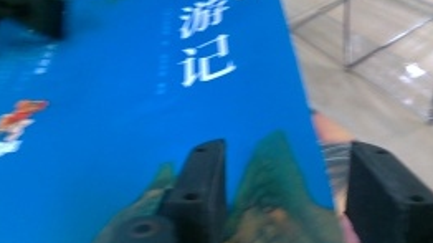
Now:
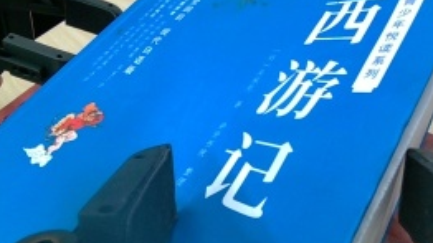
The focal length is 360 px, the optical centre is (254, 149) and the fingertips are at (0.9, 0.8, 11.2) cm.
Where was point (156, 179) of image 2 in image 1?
[157, 207]
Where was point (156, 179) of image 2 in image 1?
[157, 207]
